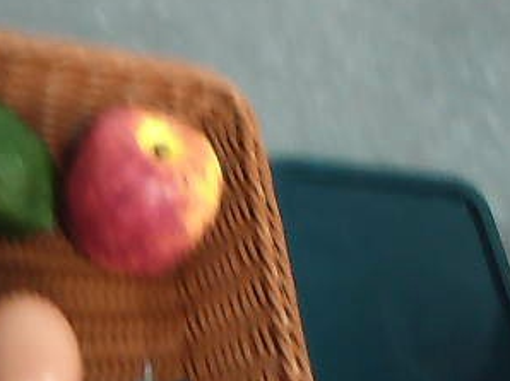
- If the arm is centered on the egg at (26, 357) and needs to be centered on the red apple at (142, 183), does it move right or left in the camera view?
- Right
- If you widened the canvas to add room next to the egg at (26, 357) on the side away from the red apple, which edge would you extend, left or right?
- Left
